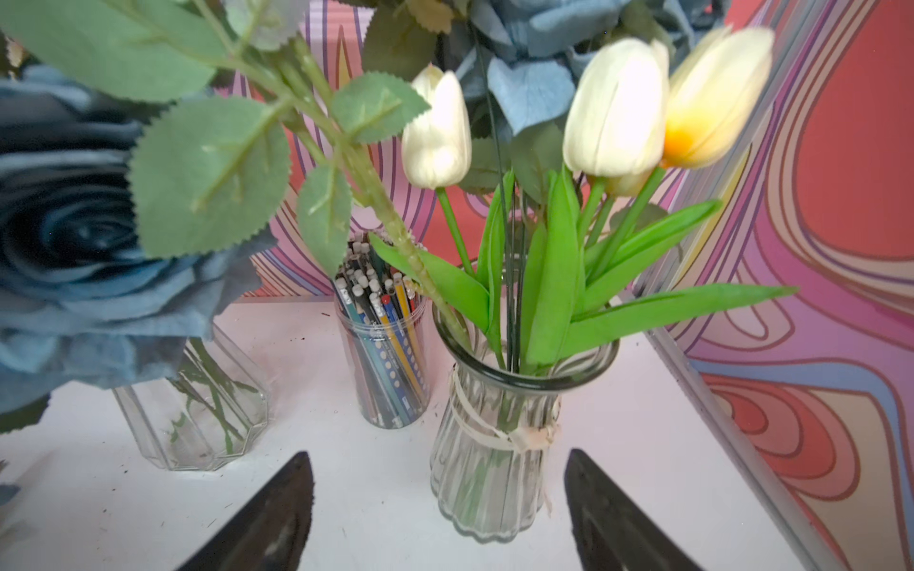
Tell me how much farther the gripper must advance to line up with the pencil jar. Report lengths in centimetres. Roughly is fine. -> 17
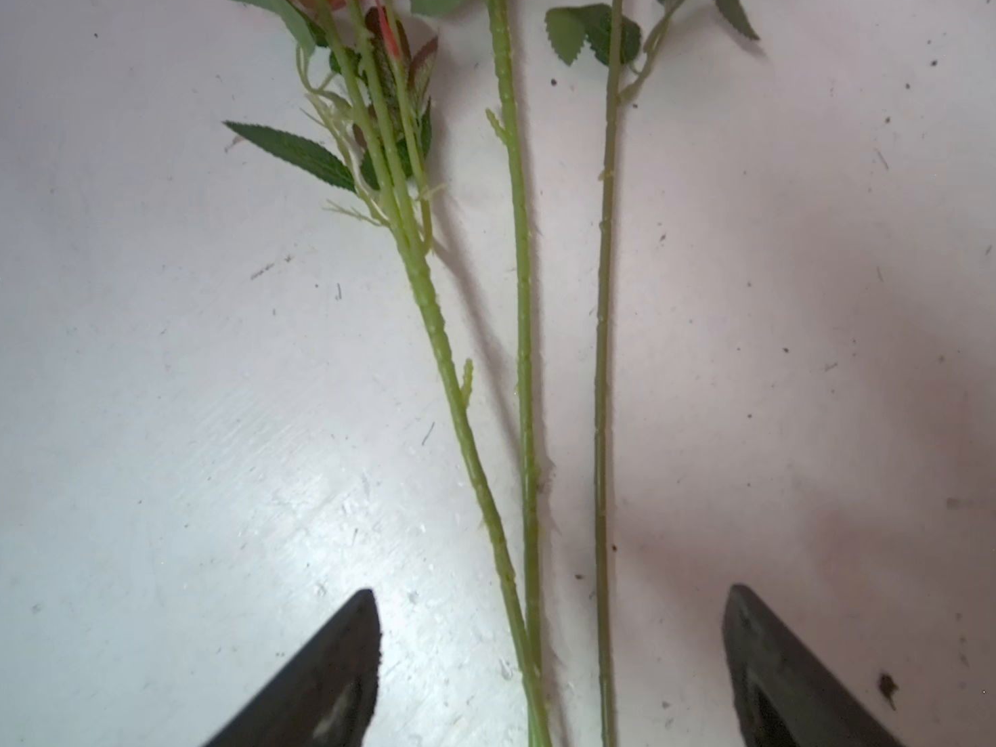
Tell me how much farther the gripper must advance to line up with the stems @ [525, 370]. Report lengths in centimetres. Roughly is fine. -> 8
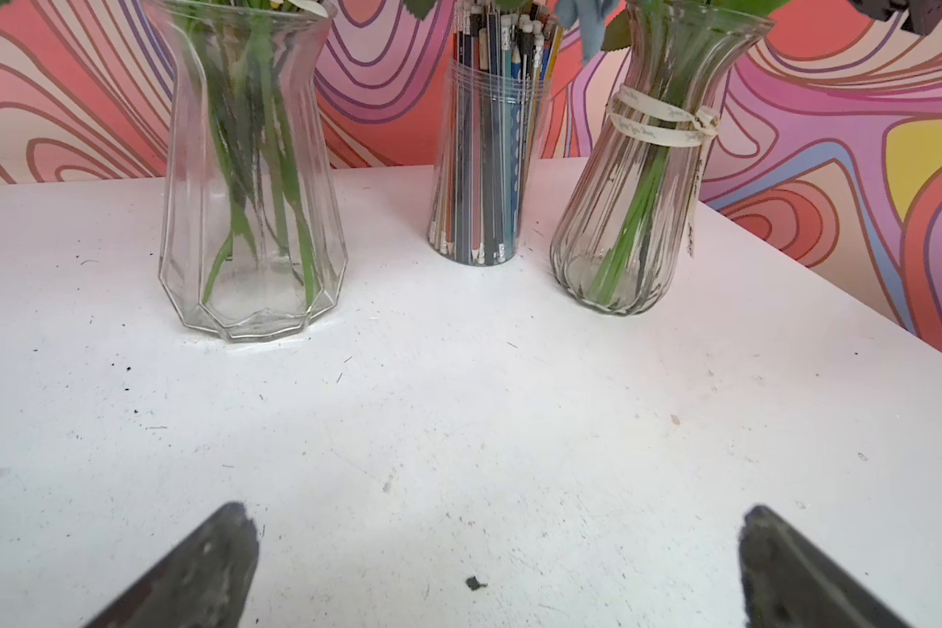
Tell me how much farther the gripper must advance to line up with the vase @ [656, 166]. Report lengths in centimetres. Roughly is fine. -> 27
